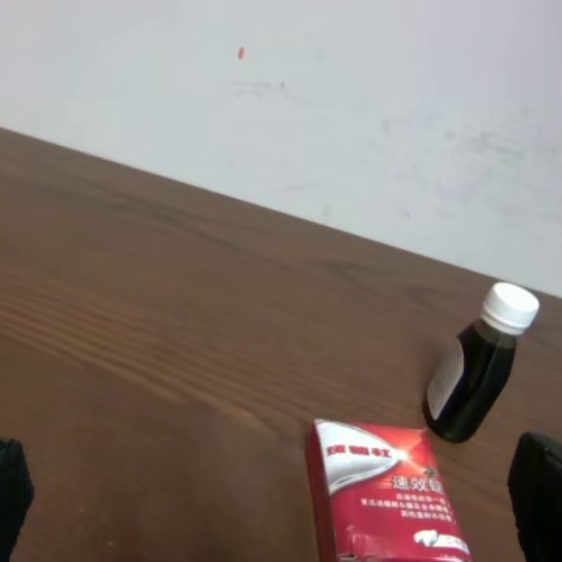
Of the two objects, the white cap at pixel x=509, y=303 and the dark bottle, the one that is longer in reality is the dark bottle.
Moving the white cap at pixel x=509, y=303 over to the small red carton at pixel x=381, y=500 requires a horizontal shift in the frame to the left.
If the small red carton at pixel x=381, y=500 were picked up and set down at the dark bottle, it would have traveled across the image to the right.
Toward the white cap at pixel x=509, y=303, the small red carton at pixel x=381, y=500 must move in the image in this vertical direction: up.
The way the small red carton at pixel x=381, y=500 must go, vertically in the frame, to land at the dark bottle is up.
